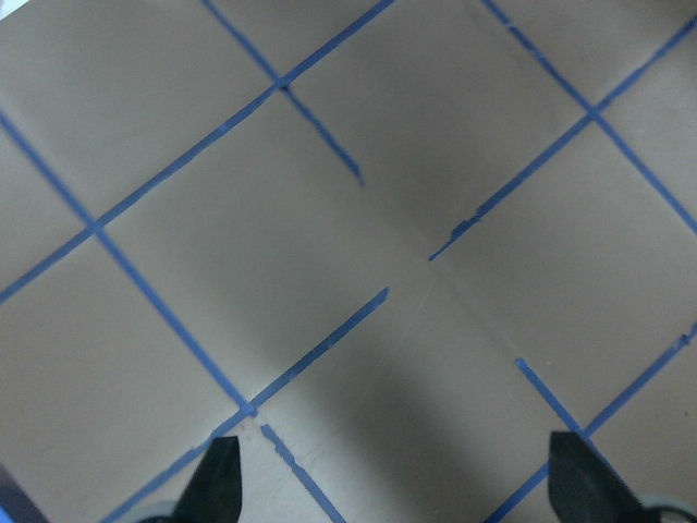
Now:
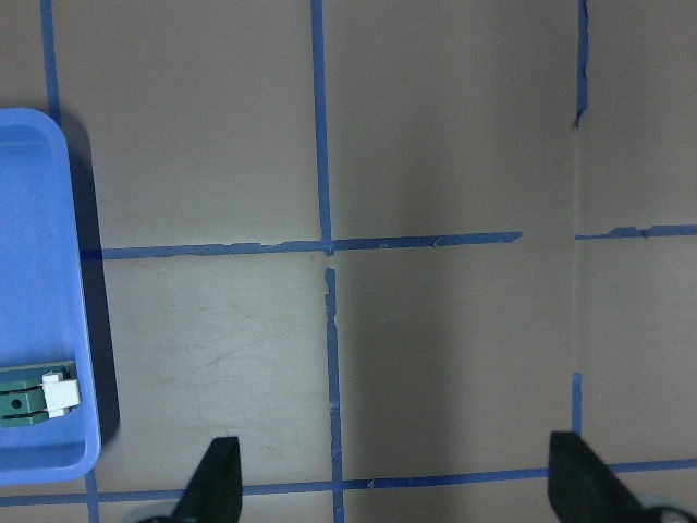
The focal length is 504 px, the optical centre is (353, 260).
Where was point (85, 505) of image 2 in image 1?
out of view
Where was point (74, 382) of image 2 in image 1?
out of view
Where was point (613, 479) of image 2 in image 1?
on the gripper
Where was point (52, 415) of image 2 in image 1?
out of view
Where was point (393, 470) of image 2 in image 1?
out of view
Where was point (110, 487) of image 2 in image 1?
out of view
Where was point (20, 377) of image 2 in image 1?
out of view
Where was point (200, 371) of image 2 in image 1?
hidden
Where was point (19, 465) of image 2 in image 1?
out of view
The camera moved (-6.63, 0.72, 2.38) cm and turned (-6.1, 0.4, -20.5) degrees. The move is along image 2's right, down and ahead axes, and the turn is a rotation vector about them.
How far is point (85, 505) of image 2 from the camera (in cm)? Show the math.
In image 1: out of view, so can't triangulate
Depth by eye ≈ 49.7 cm
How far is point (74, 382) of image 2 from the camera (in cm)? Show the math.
In image 1: out of view, so can't triangulate
Depth by eye ≈ 45.5 cm
